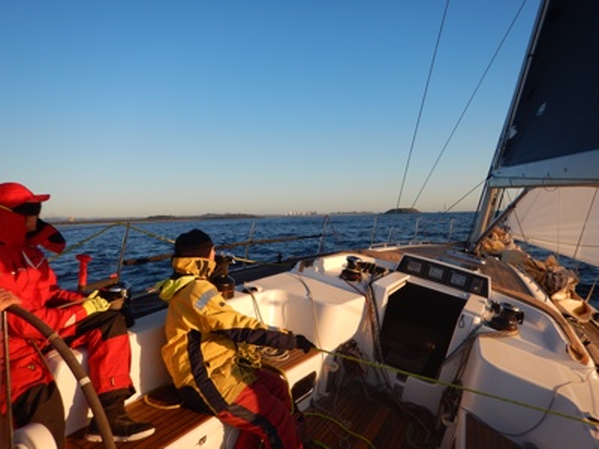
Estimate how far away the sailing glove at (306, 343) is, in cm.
215.0
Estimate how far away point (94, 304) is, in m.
1.558
